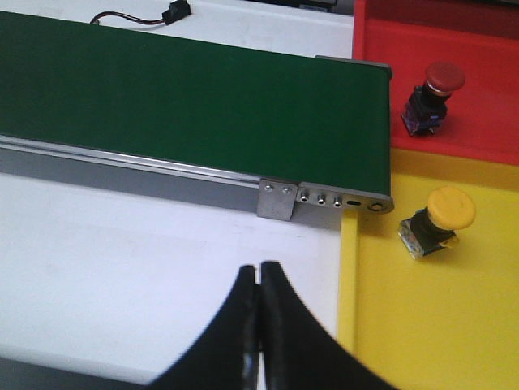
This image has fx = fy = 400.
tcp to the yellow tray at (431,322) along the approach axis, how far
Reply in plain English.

189mm forward.

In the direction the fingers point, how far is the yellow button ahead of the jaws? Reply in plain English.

202mm forward.

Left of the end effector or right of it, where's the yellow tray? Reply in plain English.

Right, as far as I can tell.

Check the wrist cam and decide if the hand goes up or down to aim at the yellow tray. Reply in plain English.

Needs to go down.

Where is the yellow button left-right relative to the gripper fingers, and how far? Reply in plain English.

153mm to the right.

